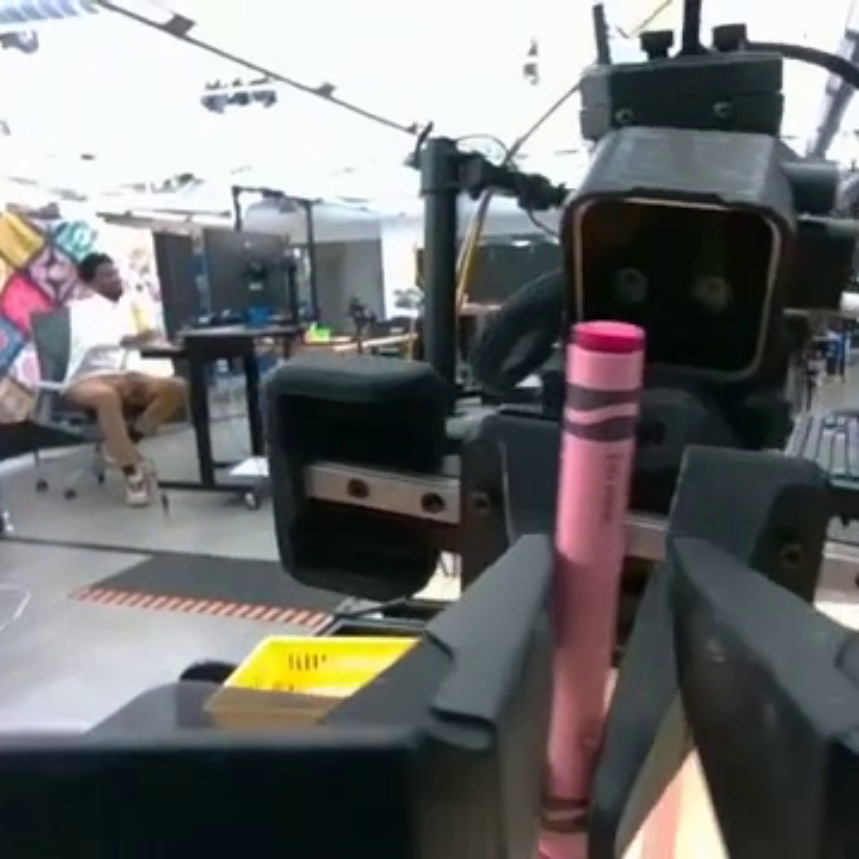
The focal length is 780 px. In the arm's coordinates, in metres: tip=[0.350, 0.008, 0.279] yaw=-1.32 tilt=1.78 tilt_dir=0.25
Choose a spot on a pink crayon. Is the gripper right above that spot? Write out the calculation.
Pink crayon: at (604, 356)
Where the gripper would land: (614, 739)
Offset right in the image ~ -0.003 m
Offset up in the image ~ -0.012 m, ignoring height (the point only appears above the landing spot because of the viewpoint)
Image right, in the arm's axes = (cos(yaw), sin(yaw)) = (cos(-1.32), sin(-1.32)) = (0.248, -0.969)
Image up, in the arm's axes = (-sin(yaw), cos(yaw)) = (0.969, 0.248)
Move = offset right * image right + offset up * image up = -0.003 * (0.248, -0.969) + (-0.012) * (0.969, 0.248) = (-0.012, 0.000) m
Goal = tip + move = (0.350, 0.008) + (-0.012, 0.000) = (0.338, 0.008) m
Distance to move = sqrt((-0.012)**2 + 0.000**2) = 0.012 m
Lined up (within 0.02 m)? 0.012 < 0.02, so yes
